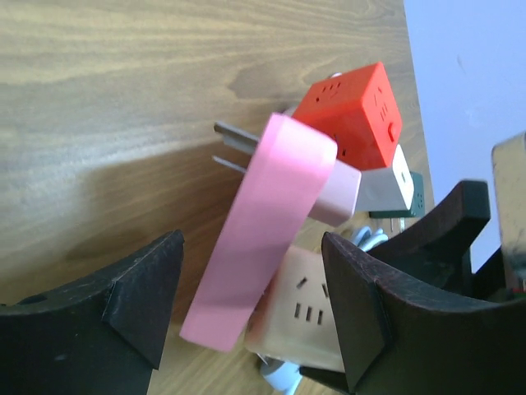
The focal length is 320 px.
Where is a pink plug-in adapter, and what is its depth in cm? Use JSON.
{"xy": [291, 168], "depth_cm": 12.8}
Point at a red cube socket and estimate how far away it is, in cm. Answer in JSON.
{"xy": [351, 106], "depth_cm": 21.1}
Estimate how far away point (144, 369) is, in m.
0.101
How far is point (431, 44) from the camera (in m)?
0.637
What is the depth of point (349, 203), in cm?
19.9
